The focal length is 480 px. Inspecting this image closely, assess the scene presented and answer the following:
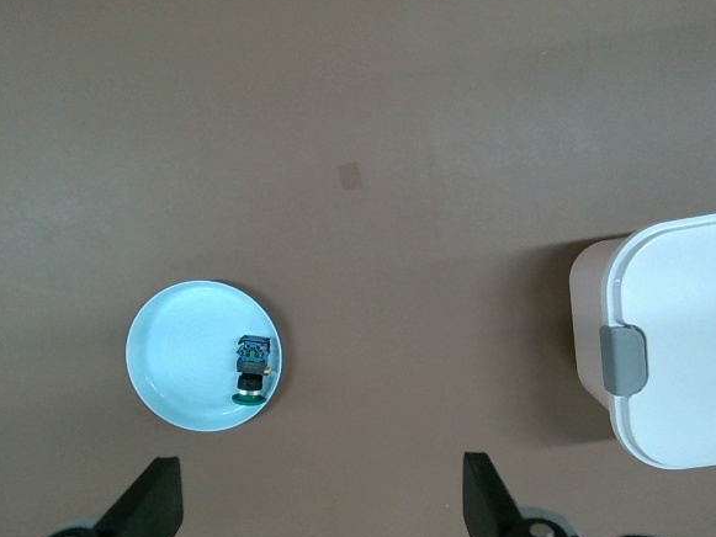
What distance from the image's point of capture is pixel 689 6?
54.7 cm

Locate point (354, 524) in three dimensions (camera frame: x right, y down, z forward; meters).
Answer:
(-0.005, 0.328, 0.600)

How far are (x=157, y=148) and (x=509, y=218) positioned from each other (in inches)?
16.56

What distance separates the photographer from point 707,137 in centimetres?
55.9

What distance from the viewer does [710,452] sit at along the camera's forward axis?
43.3 cm

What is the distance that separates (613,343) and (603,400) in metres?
0.084

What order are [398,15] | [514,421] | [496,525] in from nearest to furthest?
[496,525]
[398,15]
[514,421]

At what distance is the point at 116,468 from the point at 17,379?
0.164 m

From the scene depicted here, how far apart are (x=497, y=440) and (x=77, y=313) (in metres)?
0.541

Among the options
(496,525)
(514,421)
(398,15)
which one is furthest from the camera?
(514,421)

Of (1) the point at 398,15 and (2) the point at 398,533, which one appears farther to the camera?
(2) the point at 398,533

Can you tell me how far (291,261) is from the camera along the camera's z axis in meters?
0.569

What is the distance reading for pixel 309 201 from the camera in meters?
0.563

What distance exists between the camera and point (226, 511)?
59.8cm

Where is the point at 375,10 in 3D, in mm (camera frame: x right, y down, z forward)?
(19, -291, 544)

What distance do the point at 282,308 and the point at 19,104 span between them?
385 millimetres

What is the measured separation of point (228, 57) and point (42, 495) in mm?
592

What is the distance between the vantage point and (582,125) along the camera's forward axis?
55.7cm

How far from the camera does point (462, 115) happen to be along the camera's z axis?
555 mm

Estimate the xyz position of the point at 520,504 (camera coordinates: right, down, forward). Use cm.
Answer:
(20.8, 30.1, 59.8)

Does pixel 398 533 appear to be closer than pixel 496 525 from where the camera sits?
No

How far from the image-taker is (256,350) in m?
0.557
